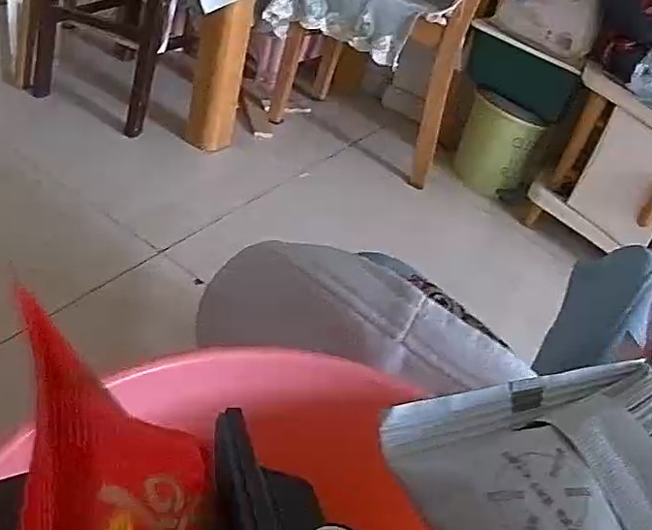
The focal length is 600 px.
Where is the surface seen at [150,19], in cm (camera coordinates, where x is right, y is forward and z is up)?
(-35.0, 116.1, 53.1)

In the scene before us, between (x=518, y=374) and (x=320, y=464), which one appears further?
(x=518, y=374)

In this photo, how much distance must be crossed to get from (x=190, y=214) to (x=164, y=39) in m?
0.413

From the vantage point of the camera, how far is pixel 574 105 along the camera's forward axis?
55.77 inches

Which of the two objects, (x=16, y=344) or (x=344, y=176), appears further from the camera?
(x=344, y=176)

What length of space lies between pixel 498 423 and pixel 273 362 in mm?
106

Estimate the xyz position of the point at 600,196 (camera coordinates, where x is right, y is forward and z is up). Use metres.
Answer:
(0.704, 1.381, 0.168)

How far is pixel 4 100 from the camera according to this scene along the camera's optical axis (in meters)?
1.304

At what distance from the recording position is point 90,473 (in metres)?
0.065

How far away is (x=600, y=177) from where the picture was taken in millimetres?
1364

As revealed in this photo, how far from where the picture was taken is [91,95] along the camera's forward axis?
141.5 cm

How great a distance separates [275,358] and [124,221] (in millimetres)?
927

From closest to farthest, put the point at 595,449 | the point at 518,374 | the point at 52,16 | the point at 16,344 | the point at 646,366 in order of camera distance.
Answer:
1. the point at 595,449
2. the point at 646,366
3. the point at 518,374
4. the point at 16,344
5. the point at 52,16

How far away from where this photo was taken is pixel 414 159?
148.3 cm

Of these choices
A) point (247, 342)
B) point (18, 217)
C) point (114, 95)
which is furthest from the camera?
point (114, 95)

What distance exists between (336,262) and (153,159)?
1021mm

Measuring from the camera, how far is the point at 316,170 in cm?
141.7

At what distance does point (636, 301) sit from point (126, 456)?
432 mm

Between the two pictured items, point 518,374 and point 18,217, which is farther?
point 18,217

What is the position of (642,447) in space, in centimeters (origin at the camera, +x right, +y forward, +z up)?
(7.5, 11.7, -3.9)

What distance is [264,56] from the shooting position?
5.143 feet

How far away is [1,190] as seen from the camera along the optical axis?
102.9cm

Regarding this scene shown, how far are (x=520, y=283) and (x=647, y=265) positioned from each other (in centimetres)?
87.0
